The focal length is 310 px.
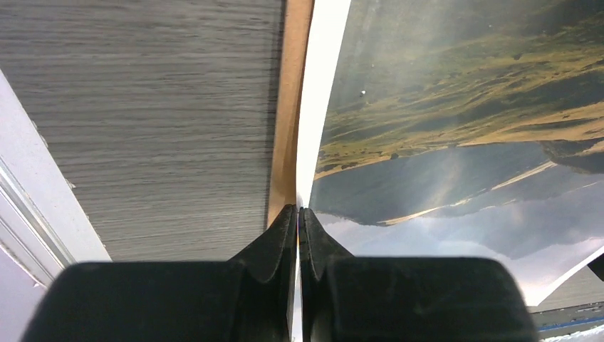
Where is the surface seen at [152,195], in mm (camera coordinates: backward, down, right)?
(-143, 11, -70)

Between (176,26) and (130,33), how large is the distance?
0.048ft

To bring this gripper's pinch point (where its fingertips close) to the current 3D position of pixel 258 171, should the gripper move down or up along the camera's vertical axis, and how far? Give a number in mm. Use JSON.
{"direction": "up", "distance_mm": 19}

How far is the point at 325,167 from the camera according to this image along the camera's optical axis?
0.487 feet

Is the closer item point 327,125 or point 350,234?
point 327,125

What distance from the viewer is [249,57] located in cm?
10.8

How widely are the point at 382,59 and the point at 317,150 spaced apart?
0.05m

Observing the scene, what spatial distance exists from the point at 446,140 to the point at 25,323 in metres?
0.33

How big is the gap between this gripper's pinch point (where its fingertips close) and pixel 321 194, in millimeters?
19

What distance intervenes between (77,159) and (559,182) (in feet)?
0.87

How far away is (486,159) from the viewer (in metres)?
0.17

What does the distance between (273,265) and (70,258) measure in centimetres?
18.2

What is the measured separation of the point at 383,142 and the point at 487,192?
0.09 m

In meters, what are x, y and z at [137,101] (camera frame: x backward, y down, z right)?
(-0.112, -0.026, -0.060)

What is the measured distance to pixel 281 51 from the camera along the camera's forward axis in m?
0.11

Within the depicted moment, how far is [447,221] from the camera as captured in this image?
201mm

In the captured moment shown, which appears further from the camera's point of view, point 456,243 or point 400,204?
point 456,243

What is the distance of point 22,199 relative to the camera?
0.506 ft

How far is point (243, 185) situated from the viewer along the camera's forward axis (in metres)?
0.15

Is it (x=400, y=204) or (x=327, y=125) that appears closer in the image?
(x=327, y=125)

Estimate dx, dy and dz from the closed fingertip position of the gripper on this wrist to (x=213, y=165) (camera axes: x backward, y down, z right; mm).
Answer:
(12, -21, -37)

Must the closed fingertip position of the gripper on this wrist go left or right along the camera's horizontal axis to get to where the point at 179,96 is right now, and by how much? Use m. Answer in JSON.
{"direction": "left", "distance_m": 0.043}

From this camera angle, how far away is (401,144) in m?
0.15

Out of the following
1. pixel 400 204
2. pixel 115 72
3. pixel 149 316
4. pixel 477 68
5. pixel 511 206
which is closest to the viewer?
pixel 149 316

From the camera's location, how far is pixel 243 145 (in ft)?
0.43

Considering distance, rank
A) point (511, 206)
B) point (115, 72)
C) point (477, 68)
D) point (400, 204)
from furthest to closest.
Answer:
point (511, 206), point (400, 204), point (477, 68), point (115, 72)

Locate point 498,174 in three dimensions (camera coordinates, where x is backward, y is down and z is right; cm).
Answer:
(-17.6, 0.1, 11.4)
